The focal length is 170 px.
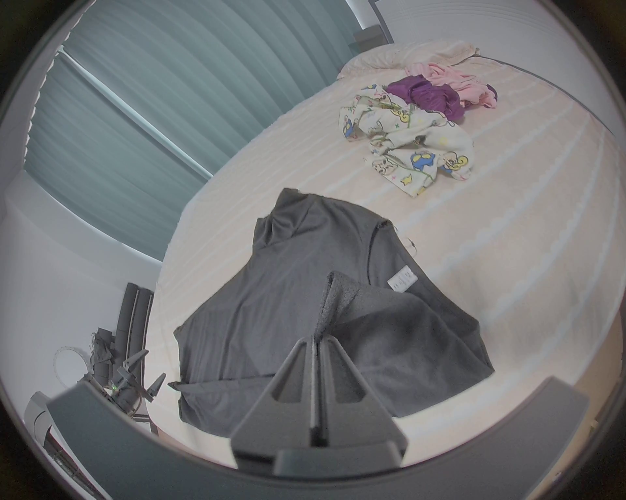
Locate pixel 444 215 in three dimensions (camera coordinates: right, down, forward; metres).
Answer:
(0.175, -0.046, 0.188)

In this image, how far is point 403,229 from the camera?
213mm

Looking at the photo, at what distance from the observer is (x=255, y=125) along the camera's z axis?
3.713 feet

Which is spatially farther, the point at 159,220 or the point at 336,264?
the point at 159,220

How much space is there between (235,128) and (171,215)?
3.825 feet

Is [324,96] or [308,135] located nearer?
[308,135]

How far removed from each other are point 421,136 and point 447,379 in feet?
1.043

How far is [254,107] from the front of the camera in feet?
3.340

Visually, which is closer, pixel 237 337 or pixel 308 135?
pixel 237 337

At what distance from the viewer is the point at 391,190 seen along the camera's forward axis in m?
0.249

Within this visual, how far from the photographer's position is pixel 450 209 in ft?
0.612

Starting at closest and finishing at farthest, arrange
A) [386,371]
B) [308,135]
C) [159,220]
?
[386,371] → [308,135] → [159,220]

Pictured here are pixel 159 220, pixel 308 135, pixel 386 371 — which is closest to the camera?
pixel 386 371

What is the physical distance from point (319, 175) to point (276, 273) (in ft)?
0.778

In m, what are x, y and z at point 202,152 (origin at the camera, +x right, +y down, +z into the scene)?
(-0.933, -0.827, 1.150)

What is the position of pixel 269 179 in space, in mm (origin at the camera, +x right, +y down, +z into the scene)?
(-135, -218, 492)

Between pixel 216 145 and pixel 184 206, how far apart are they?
29.87 inches

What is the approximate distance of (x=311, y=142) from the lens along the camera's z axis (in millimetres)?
472

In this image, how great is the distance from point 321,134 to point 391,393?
2.001 feet

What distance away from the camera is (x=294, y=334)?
8.68 inches

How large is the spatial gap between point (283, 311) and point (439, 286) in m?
0.212

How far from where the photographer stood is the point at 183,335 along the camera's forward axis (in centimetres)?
37.3

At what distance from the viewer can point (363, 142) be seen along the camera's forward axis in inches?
13.41
